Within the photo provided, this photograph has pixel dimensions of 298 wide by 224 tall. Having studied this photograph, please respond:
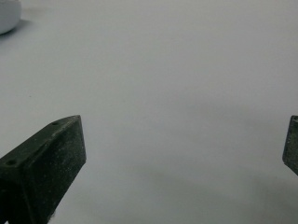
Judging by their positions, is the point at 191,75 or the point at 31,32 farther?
the point at 31,32

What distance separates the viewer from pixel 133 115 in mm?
157

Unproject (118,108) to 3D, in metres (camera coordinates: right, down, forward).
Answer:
(-0.024, -0.003, 0.165)

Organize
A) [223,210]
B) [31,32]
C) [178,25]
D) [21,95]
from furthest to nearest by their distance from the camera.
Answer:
[31,32] → [178,25] → [21,95] → [223,210]

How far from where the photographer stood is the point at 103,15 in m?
0.290

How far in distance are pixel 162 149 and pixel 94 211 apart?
0.174 ft

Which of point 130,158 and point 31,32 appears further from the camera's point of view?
point 31,32

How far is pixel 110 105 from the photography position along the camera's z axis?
169 millimetres

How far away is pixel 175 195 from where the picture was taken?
11.3 cm

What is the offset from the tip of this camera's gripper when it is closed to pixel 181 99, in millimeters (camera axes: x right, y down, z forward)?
(6, -16, 46)

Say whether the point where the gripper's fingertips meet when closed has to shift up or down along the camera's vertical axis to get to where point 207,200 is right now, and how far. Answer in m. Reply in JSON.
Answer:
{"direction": "down", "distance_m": 0.042}

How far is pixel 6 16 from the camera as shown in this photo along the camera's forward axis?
28.6 cm

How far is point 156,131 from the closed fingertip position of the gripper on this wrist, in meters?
0.035

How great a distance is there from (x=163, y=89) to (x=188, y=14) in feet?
0.421

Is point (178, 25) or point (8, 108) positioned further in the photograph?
point (178, 25)

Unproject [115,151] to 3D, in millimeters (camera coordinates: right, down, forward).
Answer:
(-23, 27, 140)

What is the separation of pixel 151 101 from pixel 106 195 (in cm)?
7.5

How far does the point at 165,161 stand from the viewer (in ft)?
0.417

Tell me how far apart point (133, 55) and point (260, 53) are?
0.393 feet

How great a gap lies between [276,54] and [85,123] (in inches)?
6.70

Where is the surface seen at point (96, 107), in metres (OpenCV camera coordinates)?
(-0.043, -0.003, 0.171)

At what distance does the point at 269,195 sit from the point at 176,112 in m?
0.078

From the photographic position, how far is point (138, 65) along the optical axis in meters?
0.195

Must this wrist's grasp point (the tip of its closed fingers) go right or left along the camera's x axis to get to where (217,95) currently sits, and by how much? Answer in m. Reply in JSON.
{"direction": "right", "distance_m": 0.033}

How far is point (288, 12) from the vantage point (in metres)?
0.199

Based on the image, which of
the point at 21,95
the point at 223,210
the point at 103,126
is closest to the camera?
the point at 223,210

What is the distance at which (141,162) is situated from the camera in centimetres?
13.1
